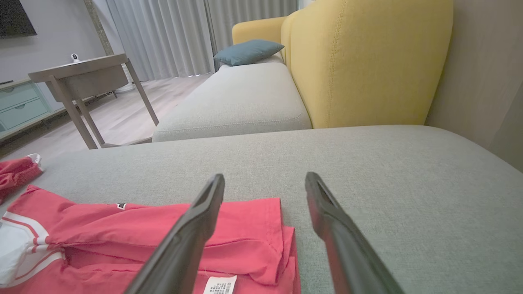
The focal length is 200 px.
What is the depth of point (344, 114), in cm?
56.4
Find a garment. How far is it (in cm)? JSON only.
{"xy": [82, 255], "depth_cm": 23.2}
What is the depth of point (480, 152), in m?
0.343
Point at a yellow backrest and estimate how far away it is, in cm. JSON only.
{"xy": [367, 46], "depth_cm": 46.4}
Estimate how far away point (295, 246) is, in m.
0.220
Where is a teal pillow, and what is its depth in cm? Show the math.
Position in the image: (244, 53)
Opposite edges: (219, 61), (279, 43)
Size in the image = √((279 − 219)² + (61 − 43)²) = 63 px
Actual size ≈ 53.1 cm
Distance = focal length × actual size / size in the image = 200 × 53.1 / 63 = 168.6 cm
